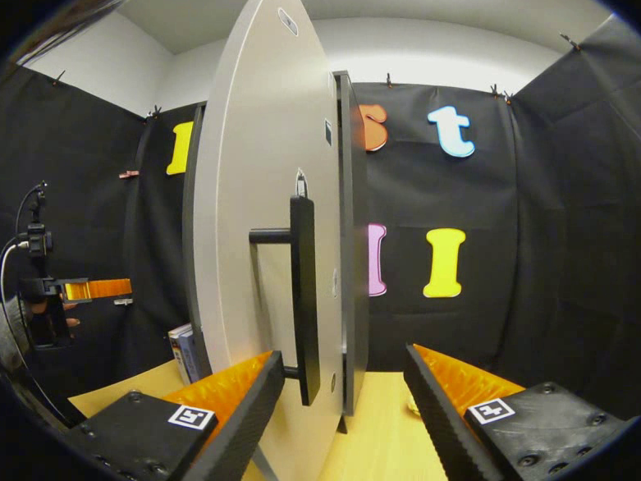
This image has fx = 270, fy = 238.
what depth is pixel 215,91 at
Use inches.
4.8
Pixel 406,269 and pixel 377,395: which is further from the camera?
pixel 406,269
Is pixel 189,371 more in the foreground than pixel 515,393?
No.
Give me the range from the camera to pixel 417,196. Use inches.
38.7
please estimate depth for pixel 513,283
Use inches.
35.5
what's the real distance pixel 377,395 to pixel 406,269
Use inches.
21.9
